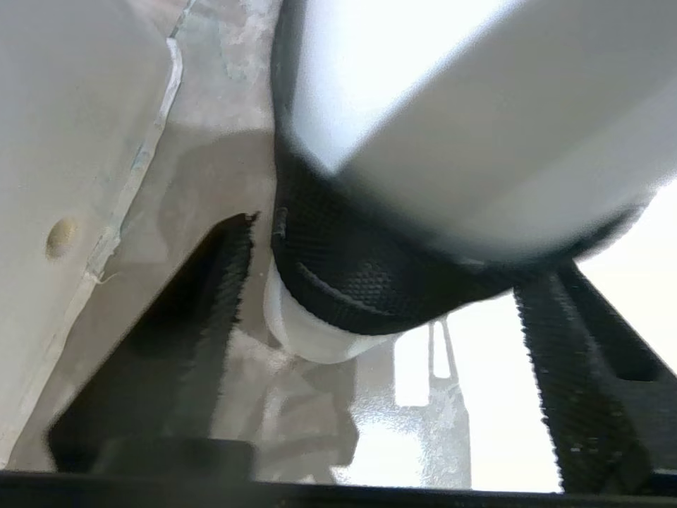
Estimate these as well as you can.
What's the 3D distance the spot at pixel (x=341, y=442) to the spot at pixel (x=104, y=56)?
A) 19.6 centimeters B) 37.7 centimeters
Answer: A
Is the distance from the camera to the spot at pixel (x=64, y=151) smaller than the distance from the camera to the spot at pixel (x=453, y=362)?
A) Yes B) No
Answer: A
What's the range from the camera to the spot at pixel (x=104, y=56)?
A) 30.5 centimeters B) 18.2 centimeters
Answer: B
